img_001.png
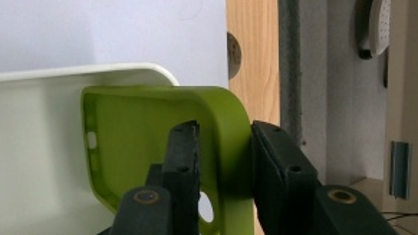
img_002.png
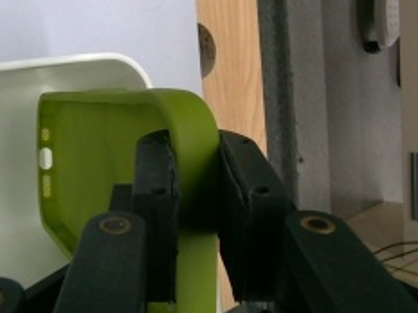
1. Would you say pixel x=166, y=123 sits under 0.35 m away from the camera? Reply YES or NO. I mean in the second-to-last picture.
YES
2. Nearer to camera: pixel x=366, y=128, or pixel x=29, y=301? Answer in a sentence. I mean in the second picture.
Between pixel x=366, y=128 and pixel x=29, y=301, the one more in the foreground is pixel x=29, y=301.
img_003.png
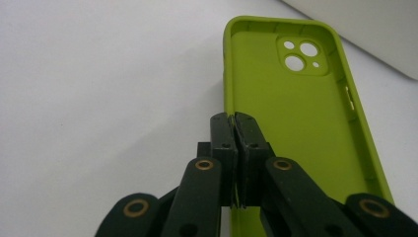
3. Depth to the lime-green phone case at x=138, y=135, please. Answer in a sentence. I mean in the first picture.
Seen from the camera, the lime-green phone case at x=138, y=135 lies at a depth of 0.17 m.
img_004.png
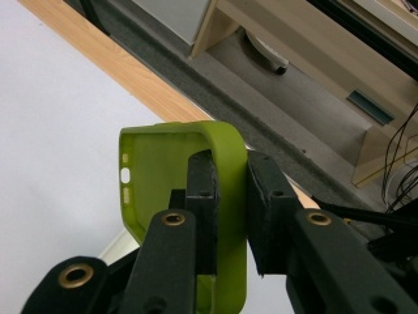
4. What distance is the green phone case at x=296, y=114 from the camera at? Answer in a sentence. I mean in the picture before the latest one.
The green phone case at x=296, y=114 has a depth from the camera of 0.11 m.
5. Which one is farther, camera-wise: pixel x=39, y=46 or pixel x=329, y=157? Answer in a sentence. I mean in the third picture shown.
Ranking pixel x=39, y=46 and pixel x=329, y=157 by depth, the farther comes out as pixel x=39, y=46.
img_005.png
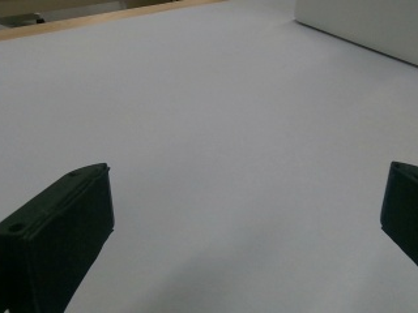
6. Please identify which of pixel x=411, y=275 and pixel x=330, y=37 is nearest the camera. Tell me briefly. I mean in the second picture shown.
Depth-wise, of pixel x=411, y=275 and pixel x=330, y=37, the nearer is pixel x=411, y=275.
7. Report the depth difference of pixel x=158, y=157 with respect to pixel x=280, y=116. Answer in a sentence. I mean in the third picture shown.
Along the depth axis, pixel x=158, y=157 lies beyond pixel x=280, y=116 by 0.03 m.
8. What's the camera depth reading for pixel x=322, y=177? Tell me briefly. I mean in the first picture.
The depth of pixel x=322, y=177 is 1.56 m.
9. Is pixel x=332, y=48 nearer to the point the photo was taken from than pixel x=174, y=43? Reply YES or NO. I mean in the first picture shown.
NO
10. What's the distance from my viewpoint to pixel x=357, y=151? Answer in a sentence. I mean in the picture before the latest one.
By my estimate, pixel x=357, y=151 is 1.77 m from the camera.
